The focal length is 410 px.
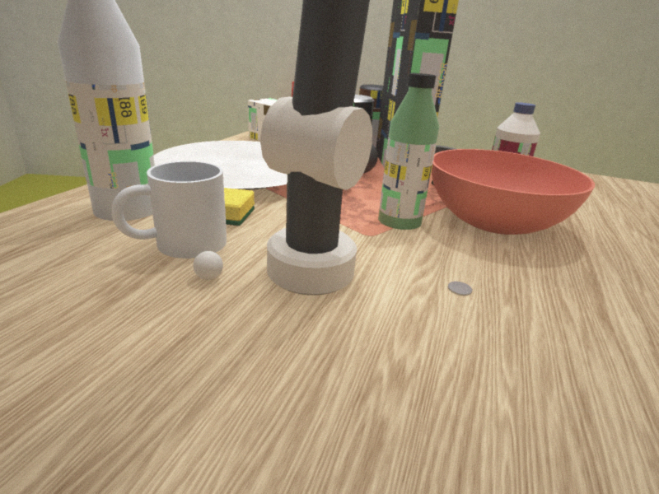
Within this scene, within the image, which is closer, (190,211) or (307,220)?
(307,220)

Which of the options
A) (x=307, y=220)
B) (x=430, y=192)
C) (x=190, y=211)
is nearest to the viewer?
(x=307, y=220)

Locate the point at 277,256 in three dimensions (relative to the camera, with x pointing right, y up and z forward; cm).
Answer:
(-4.6, -0.8, 36.8)

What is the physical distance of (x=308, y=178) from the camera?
34.0 cm

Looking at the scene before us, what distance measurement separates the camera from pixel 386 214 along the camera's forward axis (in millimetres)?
517

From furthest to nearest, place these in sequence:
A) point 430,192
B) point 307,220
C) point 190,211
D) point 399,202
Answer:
point 430,192 → point 399,202 → point 190,211 → point 307,220

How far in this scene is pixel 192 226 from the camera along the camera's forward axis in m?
0.40

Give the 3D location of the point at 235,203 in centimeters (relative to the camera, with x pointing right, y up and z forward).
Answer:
(-11.1, 5.1, 48.7)

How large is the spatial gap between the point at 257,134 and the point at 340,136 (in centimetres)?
60.8

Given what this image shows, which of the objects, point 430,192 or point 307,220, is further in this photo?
point 430,192

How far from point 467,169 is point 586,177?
0.505 feet

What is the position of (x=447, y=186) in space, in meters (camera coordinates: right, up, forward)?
(0.142, 0.073, 0.497)

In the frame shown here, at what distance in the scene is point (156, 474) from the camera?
0.22 metres

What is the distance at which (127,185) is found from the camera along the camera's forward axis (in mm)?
471

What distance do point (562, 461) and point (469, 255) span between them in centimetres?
25.5

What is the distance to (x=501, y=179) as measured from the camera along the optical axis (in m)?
0.61

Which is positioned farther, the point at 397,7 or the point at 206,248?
the point at 397,7

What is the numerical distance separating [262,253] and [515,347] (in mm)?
254

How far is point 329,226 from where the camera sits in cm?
36.4

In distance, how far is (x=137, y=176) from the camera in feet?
1.56

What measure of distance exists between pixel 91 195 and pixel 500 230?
482 mm

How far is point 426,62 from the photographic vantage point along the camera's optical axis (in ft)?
1.92

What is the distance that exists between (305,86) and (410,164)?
0.20m
